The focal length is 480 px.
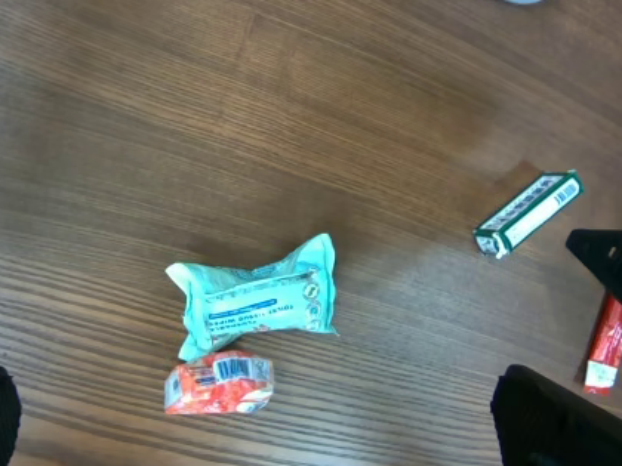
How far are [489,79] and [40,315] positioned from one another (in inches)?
16.14

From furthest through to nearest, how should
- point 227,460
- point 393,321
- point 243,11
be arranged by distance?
point 393,321
point 227,460
point 243,11

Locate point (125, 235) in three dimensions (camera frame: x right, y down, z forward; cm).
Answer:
(-13.4, 0.2, 33.4)

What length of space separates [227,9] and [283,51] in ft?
0.166

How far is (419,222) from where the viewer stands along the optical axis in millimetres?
425

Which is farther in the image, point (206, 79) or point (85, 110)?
point (206, 79)

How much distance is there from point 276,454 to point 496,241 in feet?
0.851

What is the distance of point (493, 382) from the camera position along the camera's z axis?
0.479 metres

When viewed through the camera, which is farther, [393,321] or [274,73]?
[393,321]

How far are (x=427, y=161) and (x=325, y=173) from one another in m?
0.095

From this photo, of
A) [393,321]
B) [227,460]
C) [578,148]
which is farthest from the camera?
[578,148]

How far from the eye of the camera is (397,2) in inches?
15.37

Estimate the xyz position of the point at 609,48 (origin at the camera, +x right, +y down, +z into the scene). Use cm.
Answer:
(28.0, -17.5, 47.9)

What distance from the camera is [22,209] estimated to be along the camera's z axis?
1.004 feet

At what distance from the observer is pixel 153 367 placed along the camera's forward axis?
0.353 m

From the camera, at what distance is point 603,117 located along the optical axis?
0.488 m

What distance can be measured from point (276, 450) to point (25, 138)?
309mm

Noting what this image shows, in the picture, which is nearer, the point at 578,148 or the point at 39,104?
the point at 39,104

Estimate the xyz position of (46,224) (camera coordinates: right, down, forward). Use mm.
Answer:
(-182, -6, 313)

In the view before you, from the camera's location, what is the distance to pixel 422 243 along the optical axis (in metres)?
0.429

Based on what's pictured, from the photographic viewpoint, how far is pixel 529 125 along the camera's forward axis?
45.6 cm

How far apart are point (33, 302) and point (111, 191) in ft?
0.310

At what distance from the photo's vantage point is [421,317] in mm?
439
